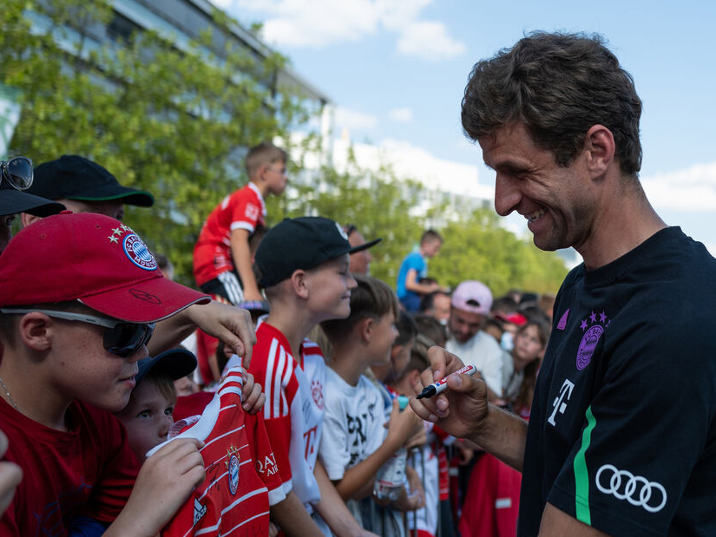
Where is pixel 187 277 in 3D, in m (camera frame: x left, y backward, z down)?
(5.82, -27.19, 0.30)

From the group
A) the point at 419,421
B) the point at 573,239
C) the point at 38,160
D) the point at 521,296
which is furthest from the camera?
the point at 38,160

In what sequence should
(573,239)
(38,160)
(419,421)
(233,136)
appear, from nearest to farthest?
(573,239), (419,421), (38,160), (233,136)

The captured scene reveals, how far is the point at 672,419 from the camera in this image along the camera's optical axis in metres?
1.68

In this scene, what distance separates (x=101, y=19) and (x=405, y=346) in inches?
727

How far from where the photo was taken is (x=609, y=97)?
6.59 feet

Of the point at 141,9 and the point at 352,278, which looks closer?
the point at 352,278

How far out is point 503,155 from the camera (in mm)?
2111

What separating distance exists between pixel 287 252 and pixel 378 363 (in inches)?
37.5

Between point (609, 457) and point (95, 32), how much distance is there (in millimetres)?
42239

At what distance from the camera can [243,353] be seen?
2472 mm

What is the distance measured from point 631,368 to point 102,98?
66.6 ft

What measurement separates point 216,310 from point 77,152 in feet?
54.8

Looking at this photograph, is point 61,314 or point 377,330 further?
point 377,330

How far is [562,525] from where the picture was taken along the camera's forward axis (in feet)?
5.84

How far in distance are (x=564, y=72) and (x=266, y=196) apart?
16.8 feet

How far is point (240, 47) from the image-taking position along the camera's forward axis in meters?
30.4

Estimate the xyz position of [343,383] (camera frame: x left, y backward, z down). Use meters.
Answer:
(0.07, -3.90, 0.57)

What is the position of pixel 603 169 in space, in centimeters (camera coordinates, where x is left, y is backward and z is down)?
(-65, -204, -26)

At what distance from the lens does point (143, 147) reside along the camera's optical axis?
23.1 meters

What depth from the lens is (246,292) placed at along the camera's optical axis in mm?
5740

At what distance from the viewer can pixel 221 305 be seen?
103 inches

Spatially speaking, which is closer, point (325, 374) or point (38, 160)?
point (325, 374)
